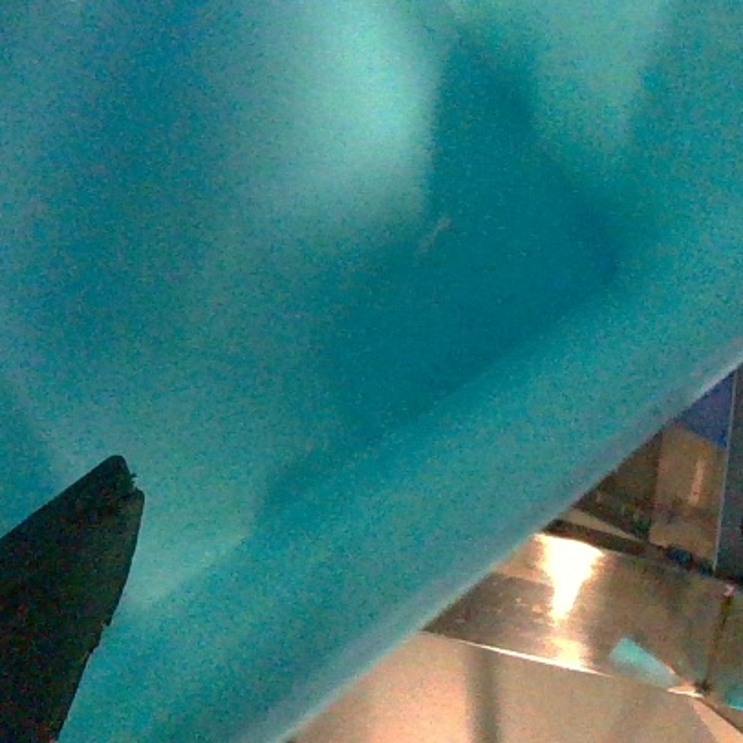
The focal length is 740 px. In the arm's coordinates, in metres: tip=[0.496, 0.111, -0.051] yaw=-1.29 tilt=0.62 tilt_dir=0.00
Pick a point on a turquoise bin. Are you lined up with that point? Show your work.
Turquoise bin: at (346, 194)
Where the gripper would land if lowered vertically: (344, 428)
Error right in the picture ≈ 0.000 m
Error up in the picture ≈ 0.065 m
Picture right, in the arm's axes = (cos(yaw), sin(yaw)) = (cos(-1.29), sin(-1.29)) = (0.277, -0.961)
Picture up, in the arm's axes = (-sin(yaw), cos(yaw)) = (0.961, 0.277)
Move = error right * picture right + error up * picture up = 0.000 * (0.277, -0.961) + 0.065 * (0.961, 0.277) = (0.062, 0.018) m
Goal = tip + move = (0.496, 0.111) + (0.062, 0.018) = (0.558, 0.129) m
Distance to move = sqrt(0.062^2 + 0.018^2) = 0.065 m
Lined up (within 0.02 m)? 0.065 >= 0.02, so no
